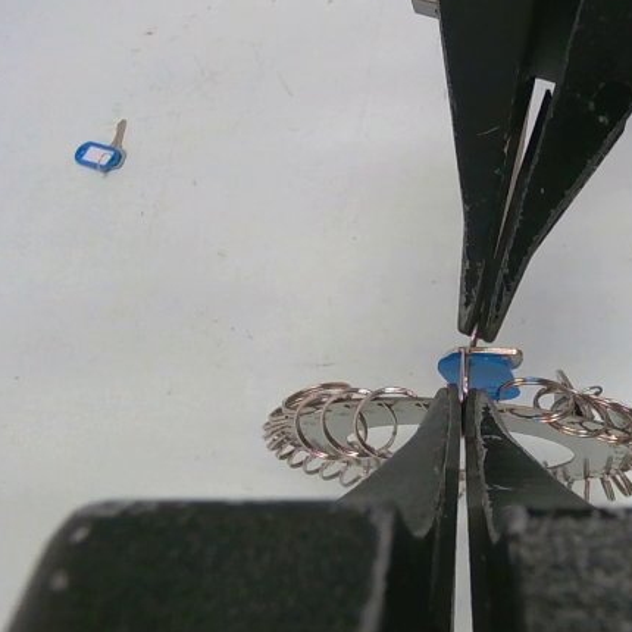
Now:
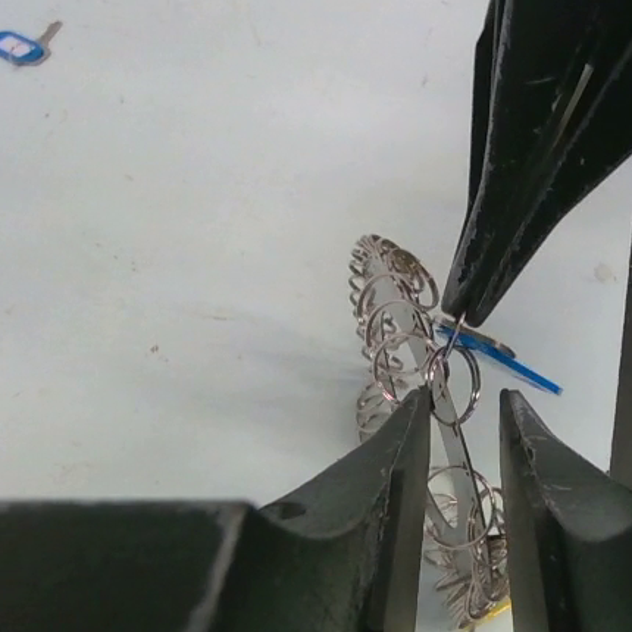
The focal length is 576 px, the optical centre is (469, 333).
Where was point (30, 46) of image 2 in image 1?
[109, 152]
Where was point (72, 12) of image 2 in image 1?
[130, 107]
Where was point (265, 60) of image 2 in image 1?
[300, 110]
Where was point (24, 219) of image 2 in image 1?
[154, 311]
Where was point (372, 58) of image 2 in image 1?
[392, 80]
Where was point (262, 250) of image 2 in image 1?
[345, 296]
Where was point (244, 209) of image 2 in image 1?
[320, 261]
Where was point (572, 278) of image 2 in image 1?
[617, 262]
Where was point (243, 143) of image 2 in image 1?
[303, 198]
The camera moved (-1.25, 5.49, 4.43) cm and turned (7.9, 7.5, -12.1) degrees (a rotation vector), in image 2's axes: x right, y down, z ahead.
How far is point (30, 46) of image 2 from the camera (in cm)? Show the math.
In image 1: (109, 152)
Lens distortion: small
Corrected for the turn = (109, 152) rotated by (-7.9, -7.5, 12.1) degrees = (56, 142)
Parallax in y = 142 − 46 = 96 px
Pixels from centre = 142 − 333 = -191 px
Depth = (focal length × move down − pixels from centre × move ahead) ÷ parallax = (576 × 5.49 − (-191) × 4.43) ÷ 96 = (3162.24 − (-846.13)) ÷ 96 = 4008.37 ÷ 96 = 41.8 cm
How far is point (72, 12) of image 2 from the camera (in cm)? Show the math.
In image 1: (130, 107)
Lens distortion: small
Corrected for the turn = (130, 107) rotated by (-7.9, -7.5, 12.1) degrees = (93, 105)
Parallax in y = 105 − 12 = 93 px
Pixels from centre = 105 − 333 = -228 px
Depth = (focal length × move down − pixels from centre × move ahead) ÷ parallax = (576 × 5.49 − (-228) × 4.43) ÷ 93 = (3162.24 − (-1010.04)) ÷ 93 = 4172.28 ÷ 93 = 44.9 cm
